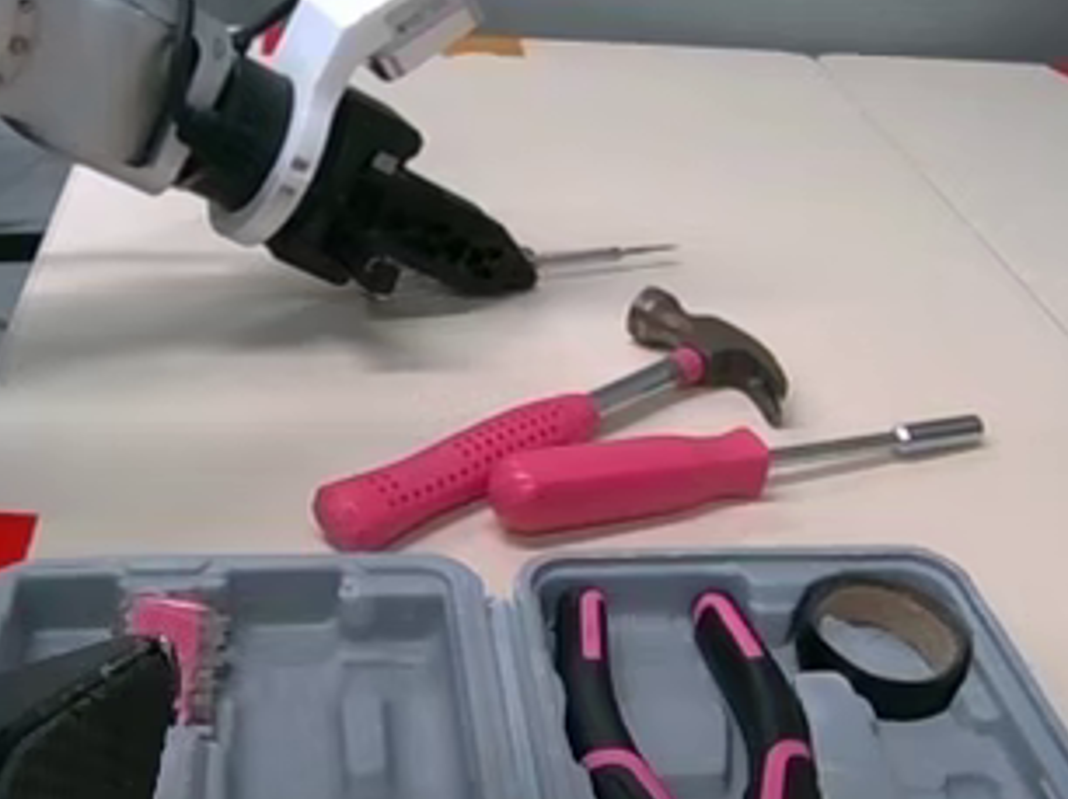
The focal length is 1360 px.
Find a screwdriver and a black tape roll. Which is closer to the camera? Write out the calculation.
Screwdriver: at (542, 490), depth ≈ 38.0 cm
Black tape roll: at (909, 612), depth ≈ 34.5 cm
Comparison: 34.5 < 38.0
Answer: black tape roll
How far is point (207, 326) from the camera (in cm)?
46.4
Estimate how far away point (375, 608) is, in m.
0.331
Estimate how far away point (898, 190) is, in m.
0.619
